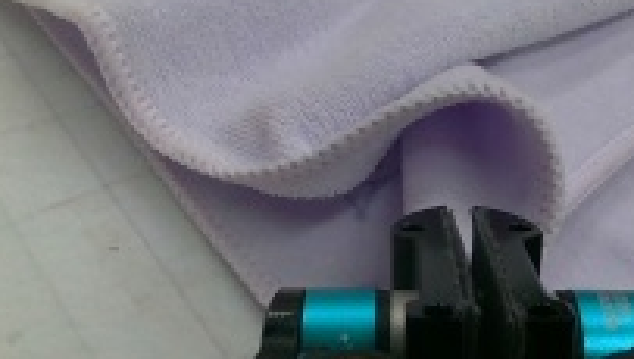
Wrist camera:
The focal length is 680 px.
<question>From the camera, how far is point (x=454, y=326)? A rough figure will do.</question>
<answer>Around 8 centimeters.</answer>
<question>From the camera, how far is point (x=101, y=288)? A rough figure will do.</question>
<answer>Around 14 centimeters.</answer>
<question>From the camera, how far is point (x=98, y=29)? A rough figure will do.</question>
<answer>Around 13 centimeters.</answer>
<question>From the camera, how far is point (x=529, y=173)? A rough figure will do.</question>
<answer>Around 14 centimeters.</answer>
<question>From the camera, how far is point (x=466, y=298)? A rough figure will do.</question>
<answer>Around 8 centimeters.</answer>
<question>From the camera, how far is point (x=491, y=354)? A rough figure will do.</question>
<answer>Around 8 centimeters.</answer>
